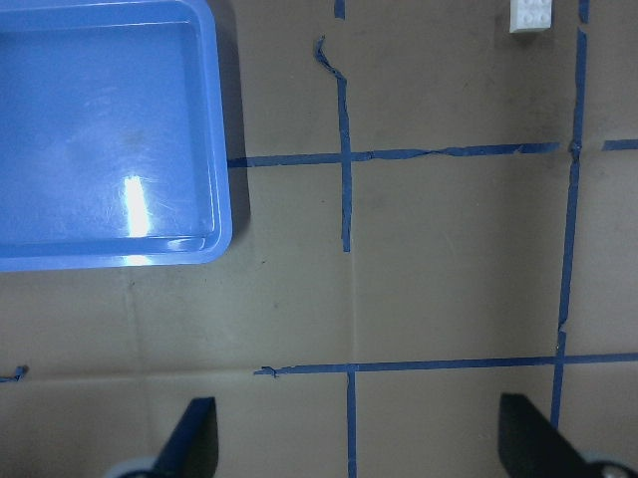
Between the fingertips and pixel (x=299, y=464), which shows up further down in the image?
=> pixel (x=299, y=464)
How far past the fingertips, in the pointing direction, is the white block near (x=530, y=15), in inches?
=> ~12 in
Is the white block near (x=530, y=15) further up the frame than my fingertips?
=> yep
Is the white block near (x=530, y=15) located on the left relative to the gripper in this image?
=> nope
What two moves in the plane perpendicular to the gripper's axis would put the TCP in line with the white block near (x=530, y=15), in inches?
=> right: 7 in and up: 9 in
